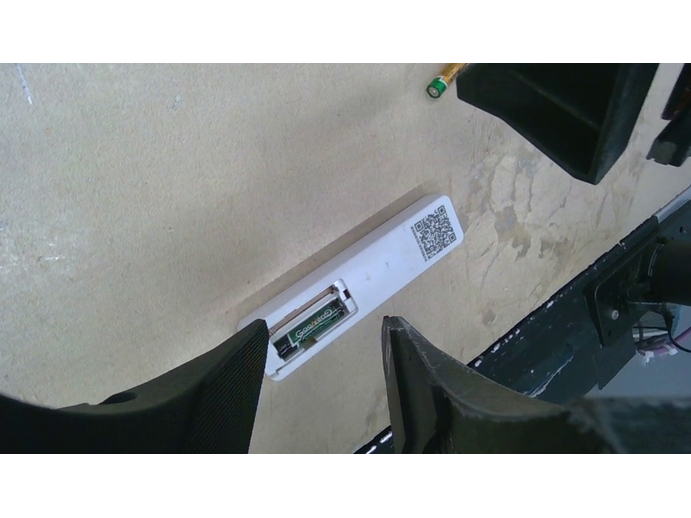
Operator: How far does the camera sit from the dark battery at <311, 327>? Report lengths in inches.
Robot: 8.1 inches.
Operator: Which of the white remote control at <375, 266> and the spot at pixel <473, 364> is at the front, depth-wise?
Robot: The white remote control at <375, 266>.
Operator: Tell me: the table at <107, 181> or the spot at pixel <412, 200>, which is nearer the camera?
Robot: The table at <107, 181>.
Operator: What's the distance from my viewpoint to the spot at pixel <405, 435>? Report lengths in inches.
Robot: 4.6 inches.
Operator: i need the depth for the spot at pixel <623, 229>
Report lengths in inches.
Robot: 14.2 inches.
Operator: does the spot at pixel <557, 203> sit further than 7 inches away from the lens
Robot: Yep.
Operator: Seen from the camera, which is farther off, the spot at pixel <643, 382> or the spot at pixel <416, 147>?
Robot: The spot at pixel <643, 382>.
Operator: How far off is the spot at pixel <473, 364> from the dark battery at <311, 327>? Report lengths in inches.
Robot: 6.0 inches.
